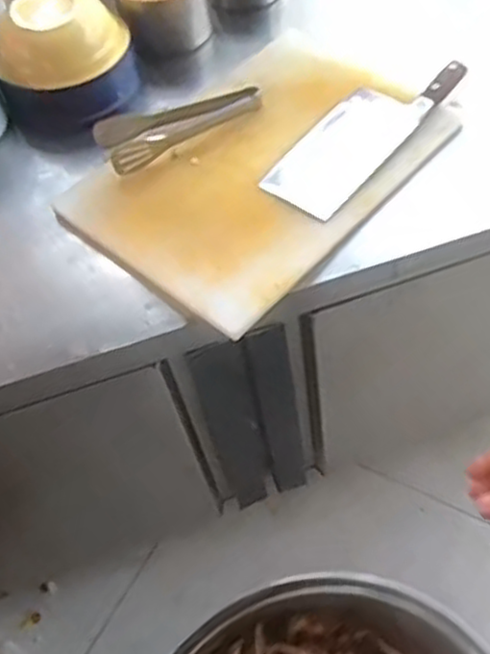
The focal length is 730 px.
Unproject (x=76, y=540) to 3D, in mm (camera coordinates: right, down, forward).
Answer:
(-319, 411, 1447)

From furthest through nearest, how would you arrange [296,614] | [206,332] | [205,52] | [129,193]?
1. [205,52]
2. [129,193]
3. [206,332]
4. [296,614]

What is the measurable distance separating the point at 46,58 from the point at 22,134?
110 millimetres

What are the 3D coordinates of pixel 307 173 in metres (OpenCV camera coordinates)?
(0.083, -0.198, 0.950)

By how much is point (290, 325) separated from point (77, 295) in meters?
0.275

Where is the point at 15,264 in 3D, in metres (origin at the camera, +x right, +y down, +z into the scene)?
(-0.279, -0.076, 0.946)

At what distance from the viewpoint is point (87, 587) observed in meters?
1.460

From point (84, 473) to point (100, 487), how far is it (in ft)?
0.134

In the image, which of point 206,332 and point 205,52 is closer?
point 206,332

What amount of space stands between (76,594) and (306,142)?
38.69 inches

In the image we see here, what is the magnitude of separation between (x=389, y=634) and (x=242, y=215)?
586 mm

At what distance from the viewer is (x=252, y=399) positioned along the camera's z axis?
1.168 metres

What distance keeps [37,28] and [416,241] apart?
58.4 centimetres

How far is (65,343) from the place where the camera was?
0.884 m

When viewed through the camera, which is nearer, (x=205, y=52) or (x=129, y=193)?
(x=129, y=193)

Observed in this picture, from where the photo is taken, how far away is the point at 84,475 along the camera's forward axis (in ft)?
4.692

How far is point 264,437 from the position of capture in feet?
4.051

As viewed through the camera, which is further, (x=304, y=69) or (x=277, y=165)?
(x=304, y=69)

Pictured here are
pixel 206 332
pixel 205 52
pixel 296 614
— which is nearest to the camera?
pixel 296 614

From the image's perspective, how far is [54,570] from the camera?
144.8 centimetres

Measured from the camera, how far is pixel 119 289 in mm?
909

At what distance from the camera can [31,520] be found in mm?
1424

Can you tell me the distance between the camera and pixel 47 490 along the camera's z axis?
1.421 meters
